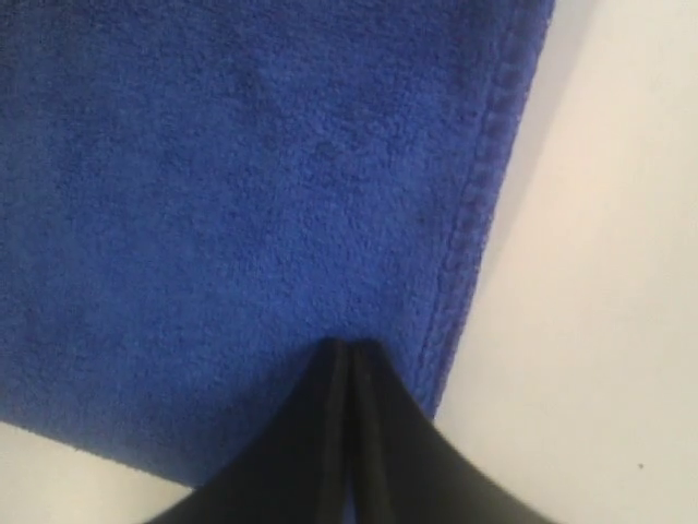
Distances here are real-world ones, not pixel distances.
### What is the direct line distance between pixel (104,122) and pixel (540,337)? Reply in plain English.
I'd say 0.111 metres.

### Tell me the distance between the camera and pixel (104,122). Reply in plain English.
0.124 metres or so.

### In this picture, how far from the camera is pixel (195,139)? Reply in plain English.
About 0.122 metres.

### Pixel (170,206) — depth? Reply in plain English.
Maybe 0.125 metres.

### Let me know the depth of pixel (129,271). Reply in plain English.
Close to 0.129 metres.

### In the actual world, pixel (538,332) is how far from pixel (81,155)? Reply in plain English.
About 0.113 metres.

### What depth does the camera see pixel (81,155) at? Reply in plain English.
Looks like 0.126 metres.

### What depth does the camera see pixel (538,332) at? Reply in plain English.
Somewhere near 0.123 metres.

